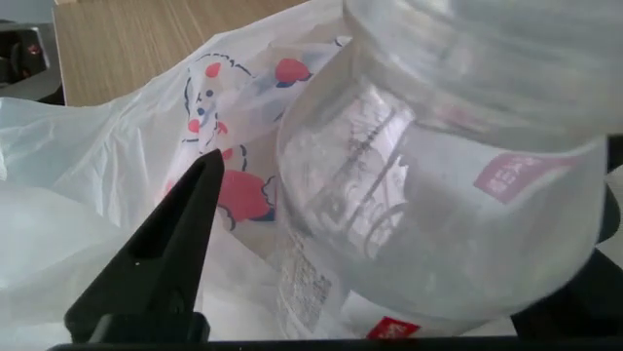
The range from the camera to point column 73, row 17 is 283 mm.
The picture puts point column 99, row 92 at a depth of 231 mm.
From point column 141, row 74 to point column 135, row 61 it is 18 mm.
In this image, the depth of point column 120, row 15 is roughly 288 mm.
